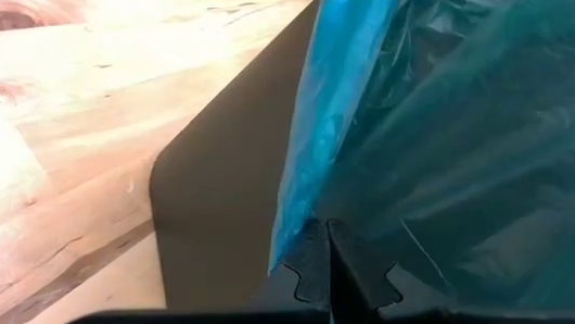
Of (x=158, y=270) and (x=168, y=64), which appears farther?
(x=168, y=64)

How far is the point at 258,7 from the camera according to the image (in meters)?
0.388

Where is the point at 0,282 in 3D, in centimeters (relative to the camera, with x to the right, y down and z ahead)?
(-12.9, 5.4, 15.8)

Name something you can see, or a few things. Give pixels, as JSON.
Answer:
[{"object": "teal liner", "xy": [468, 137]}]

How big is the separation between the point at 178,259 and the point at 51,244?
0.063 metres

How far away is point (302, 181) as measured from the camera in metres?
0.106

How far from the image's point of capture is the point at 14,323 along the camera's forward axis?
6.20 inches

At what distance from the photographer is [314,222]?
98 mm

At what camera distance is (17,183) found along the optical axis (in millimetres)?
175

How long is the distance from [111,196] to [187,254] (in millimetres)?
58

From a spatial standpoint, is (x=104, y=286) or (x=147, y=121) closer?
(x=104, y=286)

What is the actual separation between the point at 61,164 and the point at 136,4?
137 mm

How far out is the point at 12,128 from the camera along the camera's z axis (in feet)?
0.592

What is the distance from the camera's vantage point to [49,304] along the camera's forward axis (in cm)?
16.9

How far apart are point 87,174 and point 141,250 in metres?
0.054

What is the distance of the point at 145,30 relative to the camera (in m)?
0.263

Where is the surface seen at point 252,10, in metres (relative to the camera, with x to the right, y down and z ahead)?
(-0.037, -0.160, 0.377)

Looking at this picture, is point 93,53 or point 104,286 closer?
point 104,286
